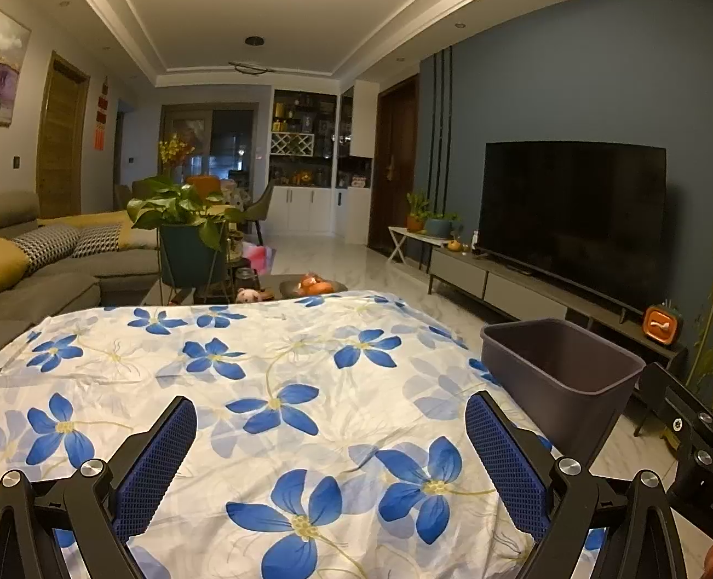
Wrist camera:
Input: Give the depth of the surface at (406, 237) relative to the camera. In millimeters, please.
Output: 3628 mm from the camera.
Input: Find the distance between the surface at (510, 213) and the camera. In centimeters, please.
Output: Depth: 213.0 cm.
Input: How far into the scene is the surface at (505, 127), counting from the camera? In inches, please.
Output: The camera is 87.6 in from the surface at (505, 127).
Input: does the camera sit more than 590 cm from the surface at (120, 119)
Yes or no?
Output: No.
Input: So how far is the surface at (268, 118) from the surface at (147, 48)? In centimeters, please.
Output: They're about 225.5 cm apart.
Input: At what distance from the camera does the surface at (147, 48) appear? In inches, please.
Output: Estimated at 104.5 in.
